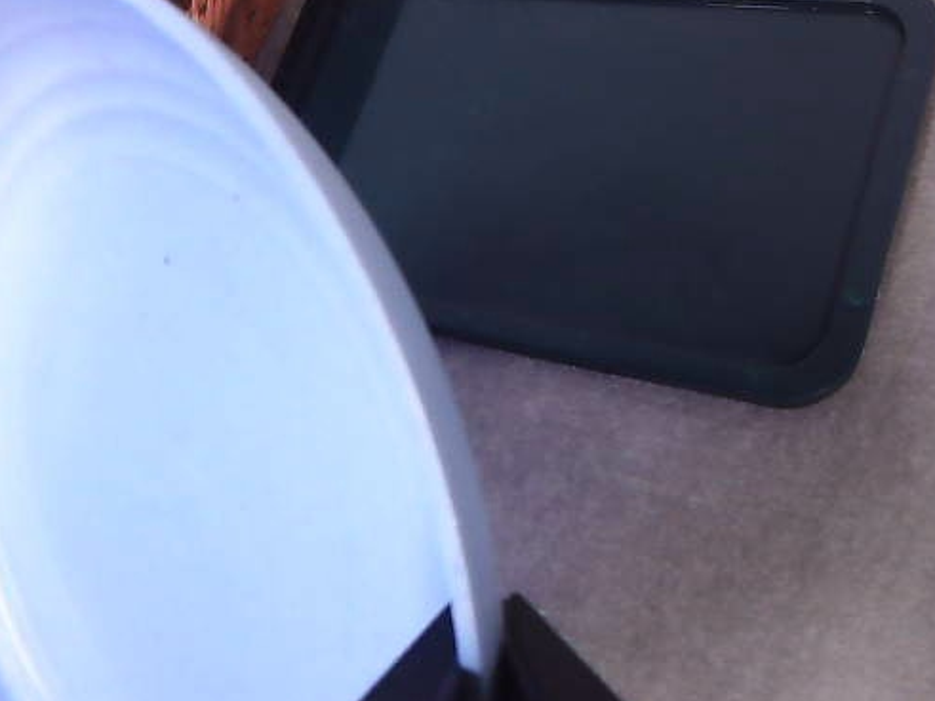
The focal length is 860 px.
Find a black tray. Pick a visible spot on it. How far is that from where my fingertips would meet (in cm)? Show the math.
Where the fingertips would meet: at (490, 622), depth ≈ 12.3 cm
Black tray: at (640, 176), depth ≈ 33.0 cm
Ahead = object depth − fingertip depth = 33.0 − 12.3 = 20.7 cm
Right of the fingertips ≈ 5.9 cm
Down from the fingertips ≈ -12.2 cm
Distance = √(ahead² + right² + down²) = √(20.7² + 5.9² + (-12.2)²) = 24.7 cm
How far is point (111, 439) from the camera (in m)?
0.173
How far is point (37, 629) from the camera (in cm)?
19.9
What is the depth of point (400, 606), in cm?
13.2
